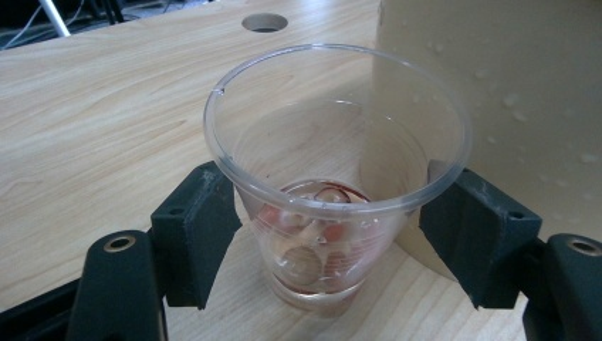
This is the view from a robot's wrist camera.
Relative to the camera, the surface at (x=575, y=181) sits at a depth of 8.5 centimeters.
Depth-wise, of the surface at (x=85, y=60) and the surface at (x=125, y=151), the nearer is the surface at (x=125, y=151).
The distance from the camera to the surface at (x=535, y=250) comes out to 6.9 centimeters.
The distance between the lens and the surface at (x=166, y=112) is 22.7 centimeters.
